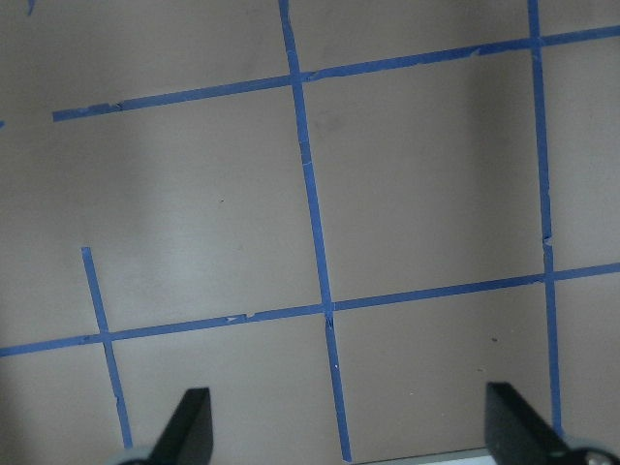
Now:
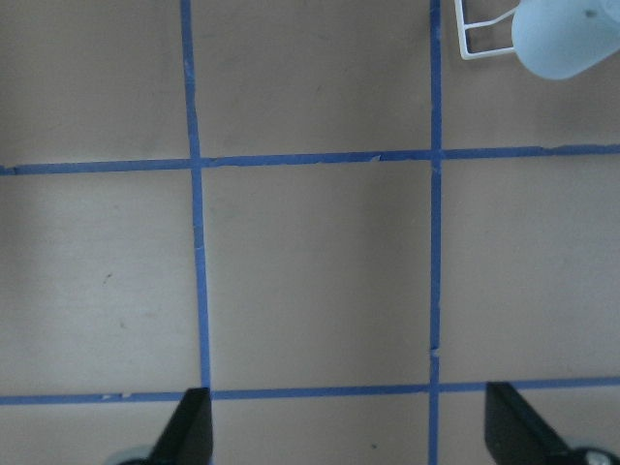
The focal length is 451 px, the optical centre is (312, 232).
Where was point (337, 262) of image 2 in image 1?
[444, 162]
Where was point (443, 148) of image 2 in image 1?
[541, 35]
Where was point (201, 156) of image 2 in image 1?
[301, 71]
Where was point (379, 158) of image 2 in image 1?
[478, 52]
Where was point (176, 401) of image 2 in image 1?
[298, 316]
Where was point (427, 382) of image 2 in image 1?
[542, 271]
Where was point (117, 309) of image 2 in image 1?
[233, 233]
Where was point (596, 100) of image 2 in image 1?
out of view
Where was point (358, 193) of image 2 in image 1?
[460, 89]
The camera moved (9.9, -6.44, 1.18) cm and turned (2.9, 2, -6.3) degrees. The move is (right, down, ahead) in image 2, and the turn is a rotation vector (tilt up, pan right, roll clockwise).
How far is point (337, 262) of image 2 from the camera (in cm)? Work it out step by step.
Same point in image 1: (444, 162)
Lens distortion: small
Without the rotation = (444, 162) rotated by (-2.9, -2, 6.3) degrees = (432, 200)
Parallax in x = 432 − 337 = 95 px
Pixels from centre = 432 − 312 = 120 px
Depth = (focal length × move right − pixels from centre × move ahead) ÷ parallax = (451 × 9.9 − 120 × 1.18) ÷ 95 = (4464.9 − 141.6) ÷ 95 = 4323.3 ÷ 95 = 45.5 cm
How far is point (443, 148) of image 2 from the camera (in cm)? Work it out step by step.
Same point in image 1: (541, 35)
Lens distortion: small
Without the rotation = (541, 35) rotated by (-2.9, -2, 6.3) degrees = (536, 89)
Parallax in x = 536 − 443 = 93 px
Pixels from centre = 536 − 312 = 224 px
Depth = (focal length × move right − pixels from centre × move ahead) ÷ parallax = (451 × 9.9 − 224 × 1.18) ÷ 93 = (4464.9 − 264.32) ÷ 93 = 4200.58 ÷ 93 = 45.2 cm
